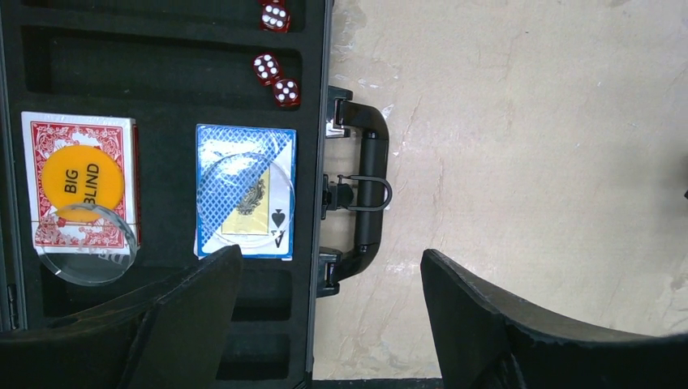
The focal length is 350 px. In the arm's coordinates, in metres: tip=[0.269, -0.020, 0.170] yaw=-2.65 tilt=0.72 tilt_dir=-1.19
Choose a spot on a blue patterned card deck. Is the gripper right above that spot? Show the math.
Blue patterned card deck: at (247, 154)
Where the gripper would land: (323, 211)
Gap right in the image ~ -0.051 m
Gap up in the image ~ 0.041 m
Image right, in the arm's axes = (cos(yaw), sin(yaw)) = (cos(-2.65), sin(-2.65)) = (-0.882, -0.472)
Image up, in the arm's axes = (-sin(yaw), cos(yaw)) = (0.472, -0.882)
Move = gap right * image right + gap up * image up = -0.051 * (-0.882, -0.472) + 0.041 * (0.472, -0.882) = (0.064, -0.012) m
Target = tip + move = (0.269, -0.020) + (0.064, -0.012) = (0.333, -0.032) m
Length of the move = sqrt(0.064**2 + (-0.012)**2) = 0.065 m
Lined up (within 0.02 m)? 0.065 >= 0.02, so no
